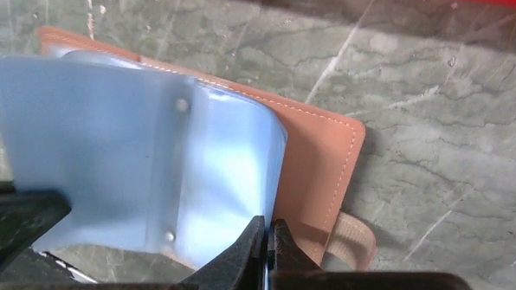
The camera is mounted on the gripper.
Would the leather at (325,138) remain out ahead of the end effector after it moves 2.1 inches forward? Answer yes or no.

No.

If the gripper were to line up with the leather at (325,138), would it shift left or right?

right

